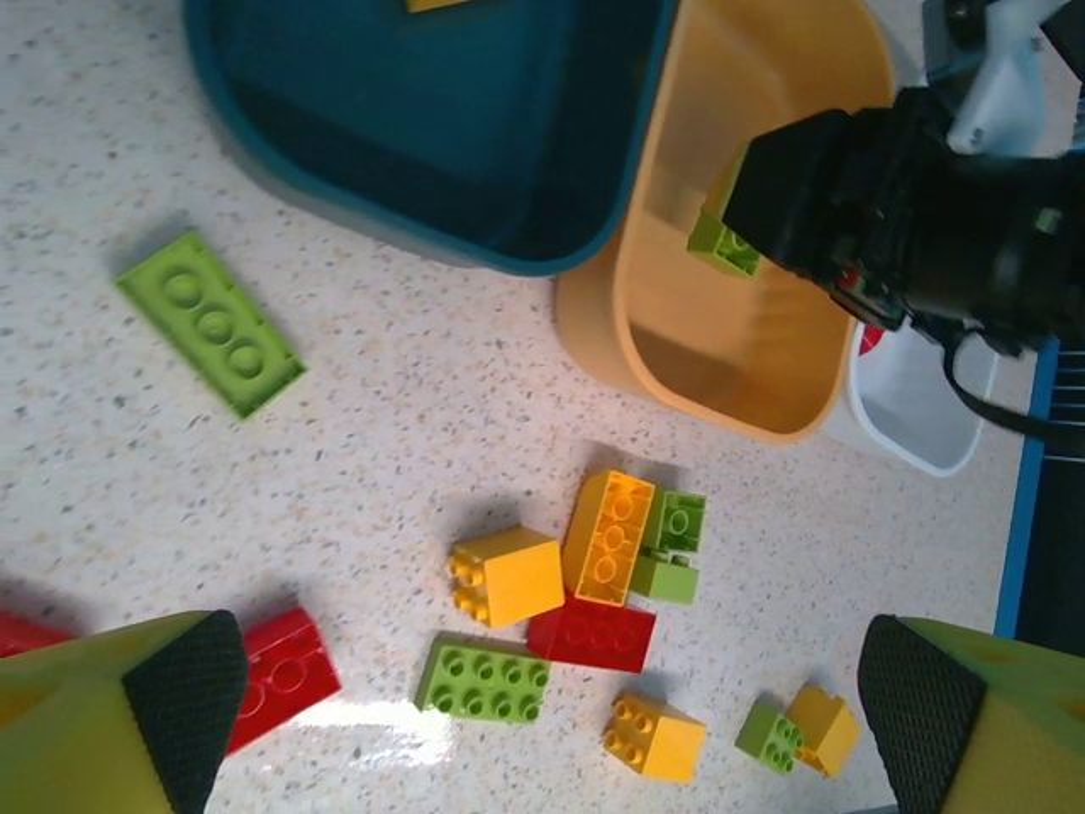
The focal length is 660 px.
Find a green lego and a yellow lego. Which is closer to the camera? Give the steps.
Green lego: at (182, 289), depth ≈ 23.3 cm
Yellow lego: at (616, 501), depth ≈ 33.0 cm
Comparison: 23.3 < 33.0
Closer to the camera: green lego
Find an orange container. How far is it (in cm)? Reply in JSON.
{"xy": [743, 355], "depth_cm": 39.8}
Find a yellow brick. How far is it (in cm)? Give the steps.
Location: (819, 713)
Edge pixels: (802, 761), (838, 697)
Apparent size = √((838 - 802)² + (761 - 697)²) = 73 px
Physical size ≈ 4.9 cm
Depth = focal length × physical size / apparent size = 660 × 4.9 / 73 = 44.3 cm
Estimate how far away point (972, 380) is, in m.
0.460
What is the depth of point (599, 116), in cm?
28.9
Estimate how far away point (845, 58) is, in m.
0.373
